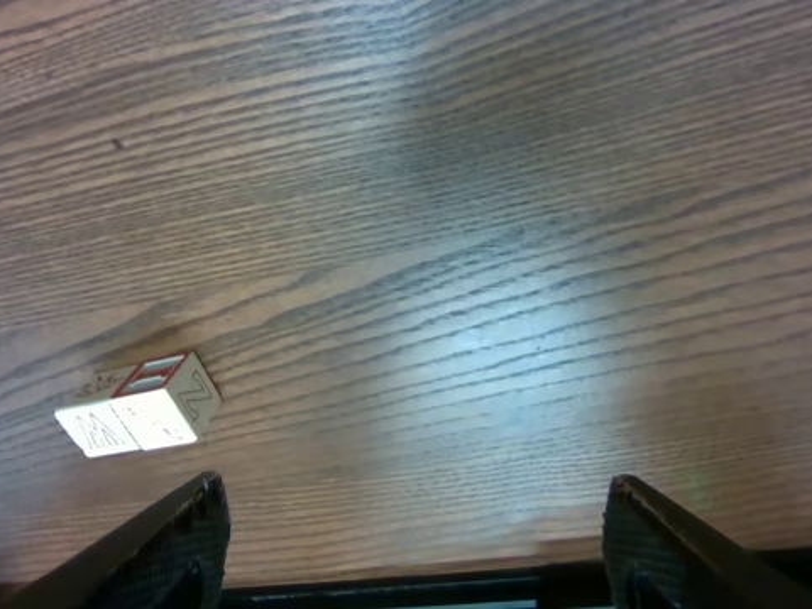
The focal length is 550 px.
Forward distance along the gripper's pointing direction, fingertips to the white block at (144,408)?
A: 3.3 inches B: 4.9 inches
B
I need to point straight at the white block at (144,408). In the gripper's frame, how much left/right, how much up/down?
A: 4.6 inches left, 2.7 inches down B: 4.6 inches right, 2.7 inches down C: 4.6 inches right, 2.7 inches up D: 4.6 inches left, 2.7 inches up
A
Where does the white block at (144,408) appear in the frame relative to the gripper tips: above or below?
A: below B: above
B
